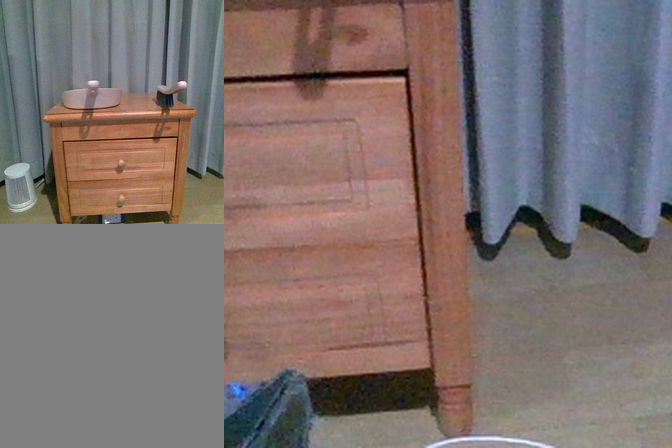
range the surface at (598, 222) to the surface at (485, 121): 37.7 cm.
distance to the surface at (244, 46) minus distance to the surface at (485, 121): -33.4 cm.
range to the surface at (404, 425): 86.1 cm.
